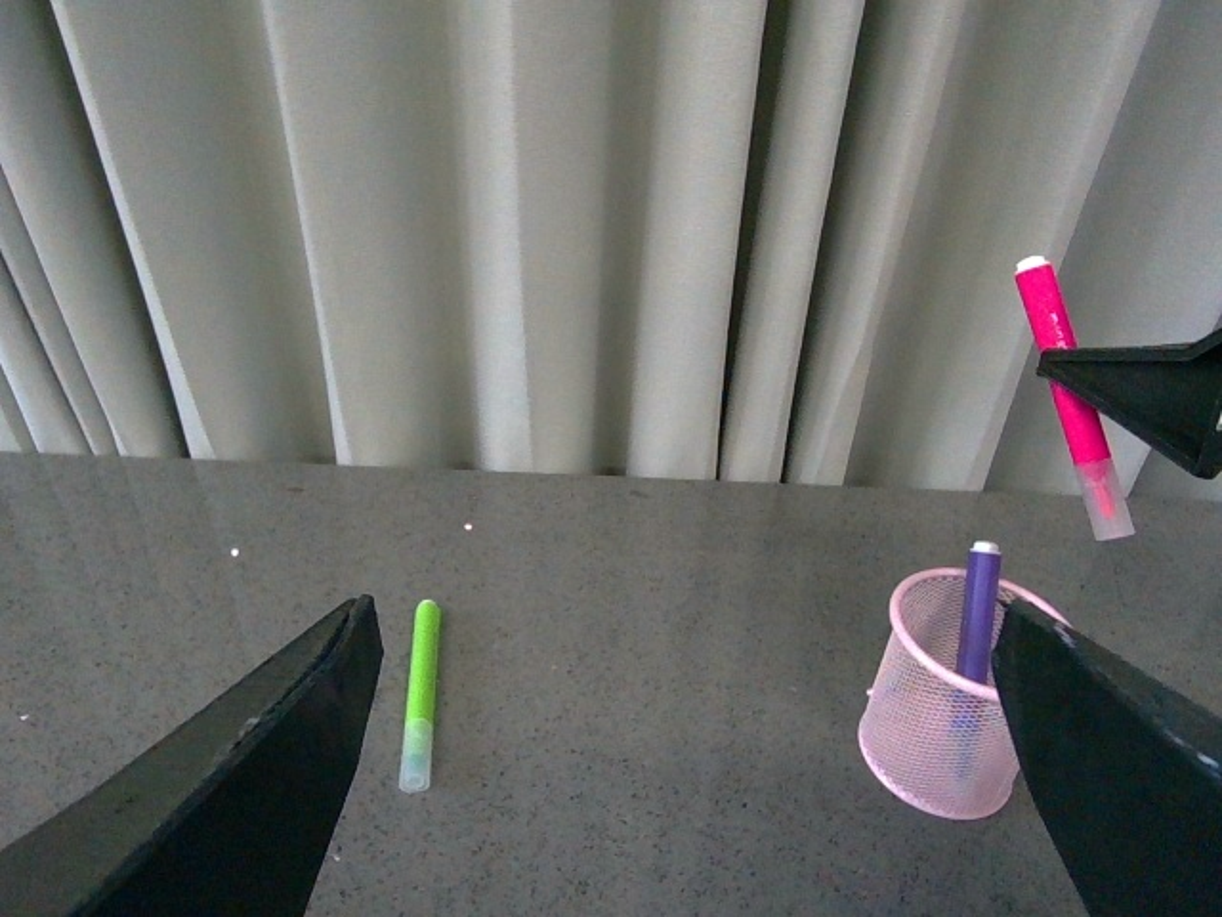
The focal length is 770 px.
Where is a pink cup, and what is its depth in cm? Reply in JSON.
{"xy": [942, 698], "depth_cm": 35.3}
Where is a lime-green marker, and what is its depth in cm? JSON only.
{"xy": [419, 690], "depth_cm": 43.1}
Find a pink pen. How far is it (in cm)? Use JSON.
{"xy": [1068, 400], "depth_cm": 30.1}
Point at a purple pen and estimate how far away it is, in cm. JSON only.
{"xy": [980, 608], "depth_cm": 38.5}
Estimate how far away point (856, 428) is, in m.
0.655
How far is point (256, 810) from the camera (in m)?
0.071
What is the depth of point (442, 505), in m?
0.616
